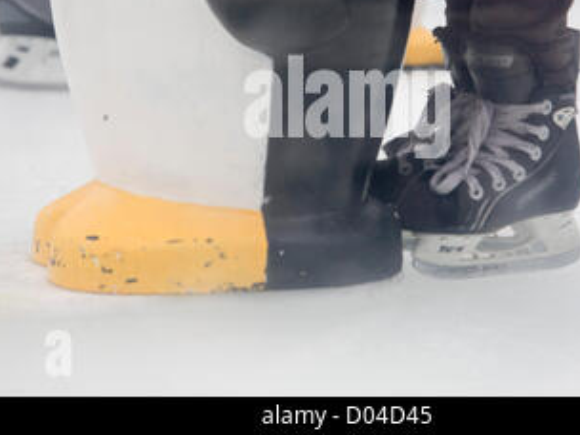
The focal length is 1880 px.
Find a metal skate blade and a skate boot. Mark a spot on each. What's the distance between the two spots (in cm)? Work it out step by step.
Metal skate blade: pixel (500, 248), depth ≈ 201.3 cm
Skate boot: pixel (502, 170), depth ≈ 198.7 cm
Difference across the image ≈ 8.4 cm
Depth difference = 201.3 − 198.7 = 2.6 cm
Straight-line distance = √(difference across the image² + depth difference²) = √(8.4² + 2.6²) = 8.8 cm
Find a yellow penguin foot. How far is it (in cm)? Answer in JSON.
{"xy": [149, 245], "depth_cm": 189.0}
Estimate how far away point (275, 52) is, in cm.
186.9
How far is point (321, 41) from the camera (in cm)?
187.2
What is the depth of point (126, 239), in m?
1.896
